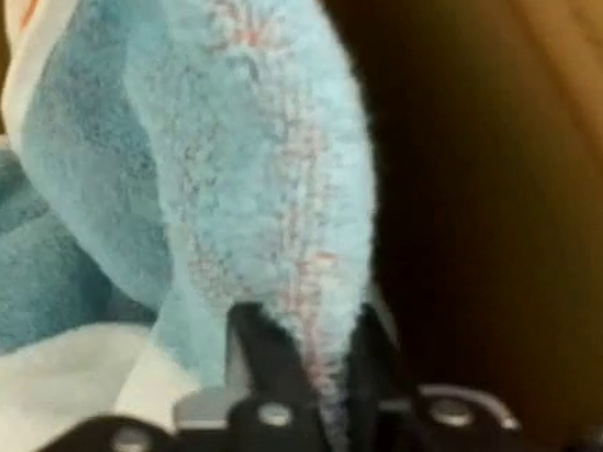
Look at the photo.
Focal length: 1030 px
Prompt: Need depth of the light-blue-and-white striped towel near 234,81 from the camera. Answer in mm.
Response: approx. 154 mm

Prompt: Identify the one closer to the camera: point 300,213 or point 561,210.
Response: point 300,213

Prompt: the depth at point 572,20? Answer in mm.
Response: approx. 168 mm

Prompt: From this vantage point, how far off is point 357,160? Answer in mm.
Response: approx. 160 mm

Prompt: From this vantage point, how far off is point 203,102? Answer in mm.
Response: approx. 160 mm

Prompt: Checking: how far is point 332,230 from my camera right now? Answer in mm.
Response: approx. 158 mm

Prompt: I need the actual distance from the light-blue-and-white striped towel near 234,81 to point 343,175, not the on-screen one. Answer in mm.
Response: approx. 22 mm

